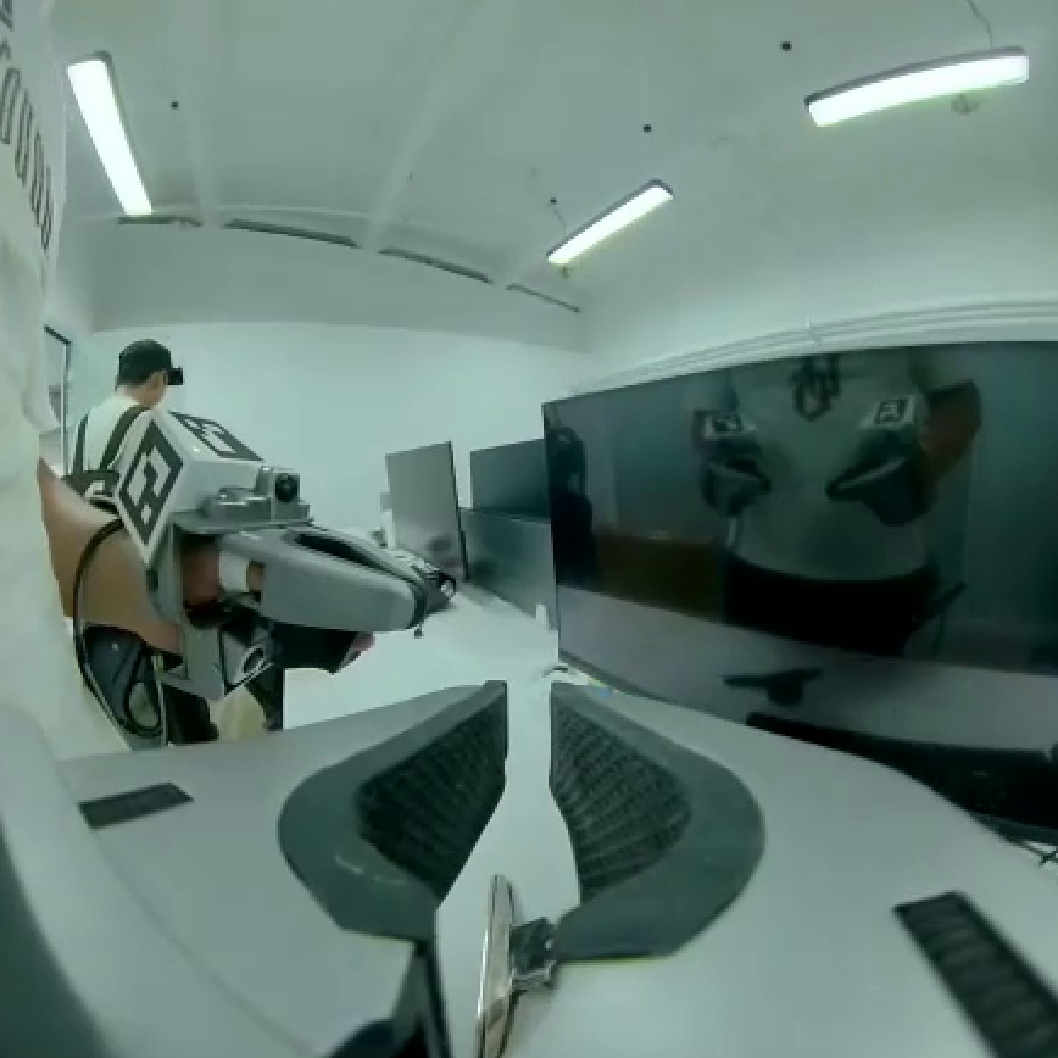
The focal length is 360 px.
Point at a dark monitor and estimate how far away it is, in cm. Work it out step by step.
Pixel: (420, 479)
Edge pixels: (418, 449), (432, 563)
Size in pixels = √((432 - 418)² + (563 - 449)²) = 115 px
Real size ≈ 35.4 cm
Distance = focal length · real size / size in pixels = 360 · 35.4 / 115 = 110.8 cm
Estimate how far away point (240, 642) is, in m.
0.172
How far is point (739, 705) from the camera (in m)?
0.305
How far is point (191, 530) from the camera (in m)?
0.145
